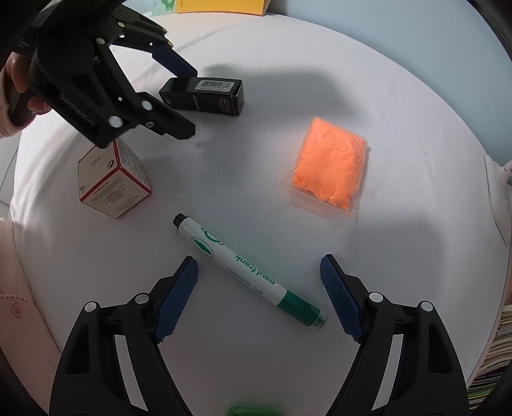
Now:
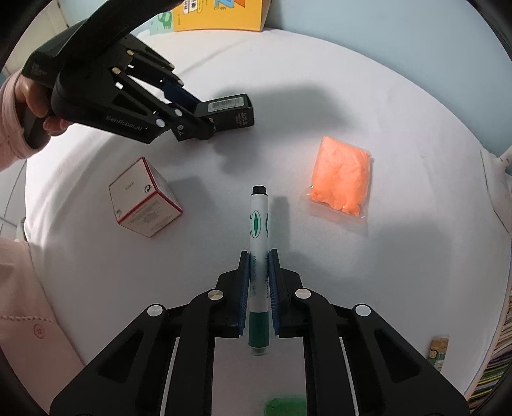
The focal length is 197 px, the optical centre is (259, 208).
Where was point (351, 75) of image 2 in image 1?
[353, 62]
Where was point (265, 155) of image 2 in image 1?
[247, 134]
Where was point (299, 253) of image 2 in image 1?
[274, 246]
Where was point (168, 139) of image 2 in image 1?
hidden
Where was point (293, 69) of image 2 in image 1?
[291, 52]
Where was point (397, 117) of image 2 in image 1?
[400, 109]
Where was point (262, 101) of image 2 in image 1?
[253, 80]
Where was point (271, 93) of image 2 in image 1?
[263, 72]
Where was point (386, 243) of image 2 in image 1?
[377, 244]
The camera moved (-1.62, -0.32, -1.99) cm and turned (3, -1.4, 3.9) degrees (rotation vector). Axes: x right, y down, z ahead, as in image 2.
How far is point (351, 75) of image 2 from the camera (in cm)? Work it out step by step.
Same point in image 1: (353, 62)
Lens distortion: too large to triangulate
Depth ~ 24.0 cm
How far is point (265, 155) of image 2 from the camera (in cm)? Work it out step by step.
Same point in image 1: (247, 134)
Lens distortion: small
Without the rotation = (247, 134) rotated by (-3, 1.4, -3.9) degrees = (247, 146)
Shift in x = 247 - 265 = -18 px
Pixels from centre = 247 - 259 = -12 px
Depth = (focal length * move right - pixels from centre * move ahead) / shift = (197 * (-1.62) - (-12) * (-1.99)) / (-18) = (-319.14 - 23.88) / (-18) = -343.02 / (-18) = 19.1 cm
